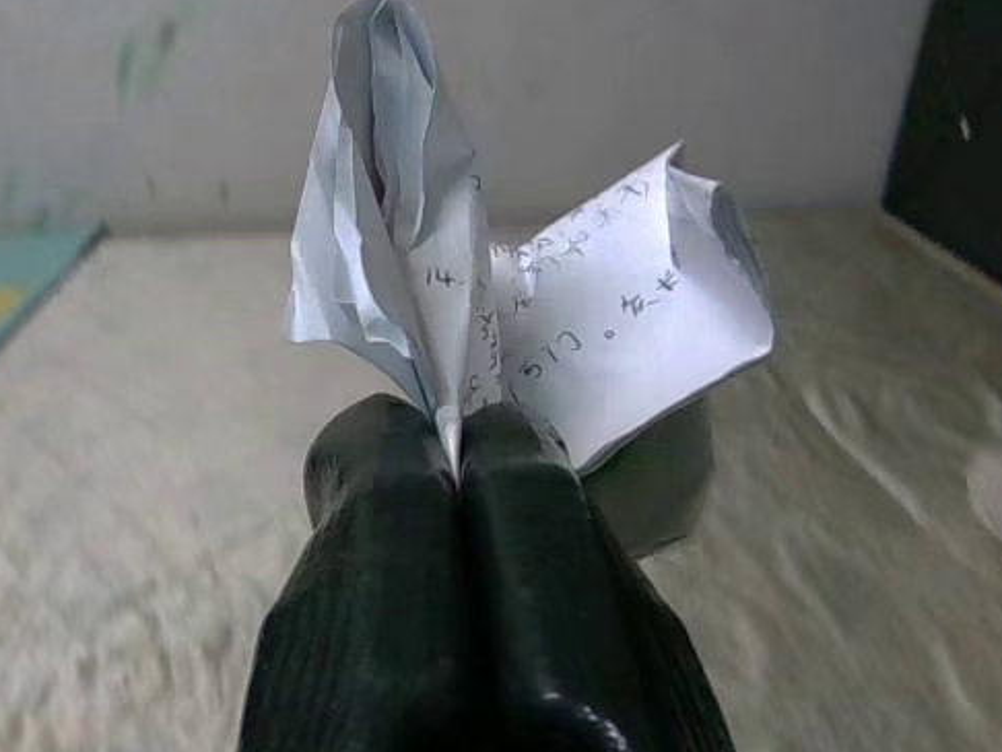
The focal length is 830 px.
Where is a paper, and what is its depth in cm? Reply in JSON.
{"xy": [600, 322], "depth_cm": 12.7}
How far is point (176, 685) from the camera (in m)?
0.579
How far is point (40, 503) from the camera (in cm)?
76.4
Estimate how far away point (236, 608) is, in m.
0.635
